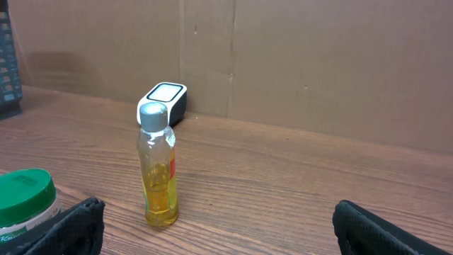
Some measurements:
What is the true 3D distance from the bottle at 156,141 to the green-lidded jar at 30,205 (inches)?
About 5.4 in.
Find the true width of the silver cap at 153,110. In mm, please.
About 29 mm.
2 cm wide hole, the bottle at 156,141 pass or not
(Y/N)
N.
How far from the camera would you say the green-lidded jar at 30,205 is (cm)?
About 22.8 cm.
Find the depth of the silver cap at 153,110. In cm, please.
About 25.4 cm.
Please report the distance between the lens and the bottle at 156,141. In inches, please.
About 10.4 in.
